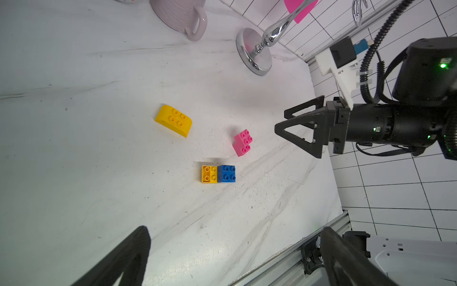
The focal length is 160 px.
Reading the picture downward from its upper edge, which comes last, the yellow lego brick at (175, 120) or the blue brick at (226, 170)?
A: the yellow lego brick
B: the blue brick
B
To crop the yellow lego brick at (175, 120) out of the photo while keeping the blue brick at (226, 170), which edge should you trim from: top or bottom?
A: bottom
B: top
B
